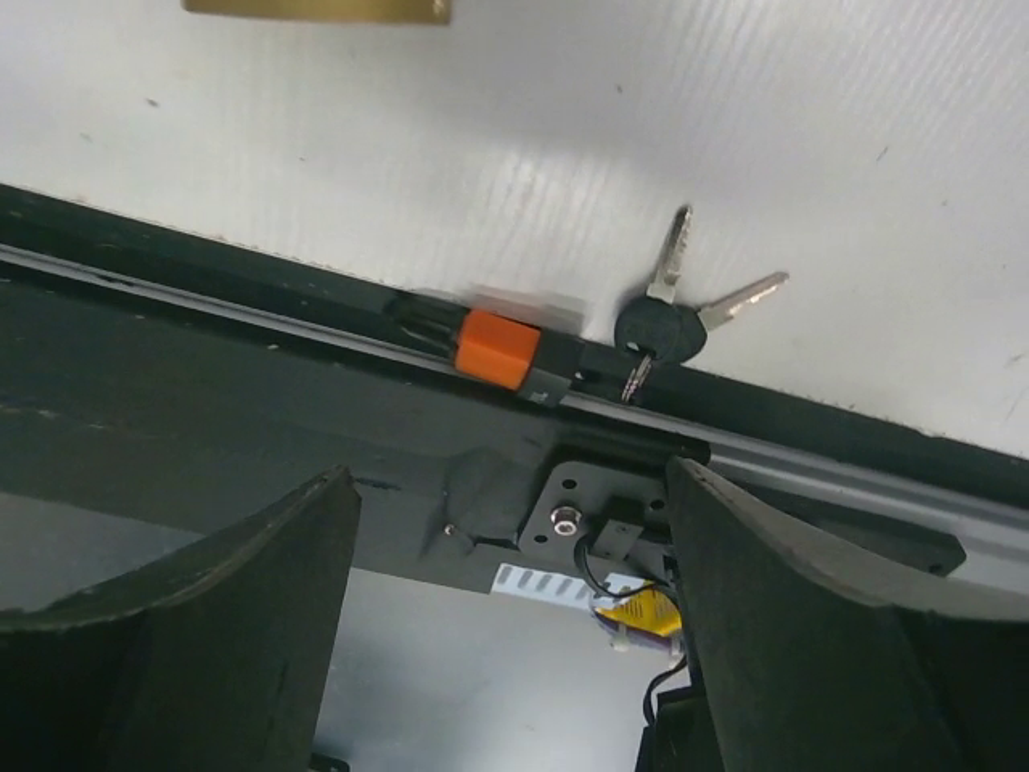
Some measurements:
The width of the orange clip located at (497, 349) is 2.7 cm.
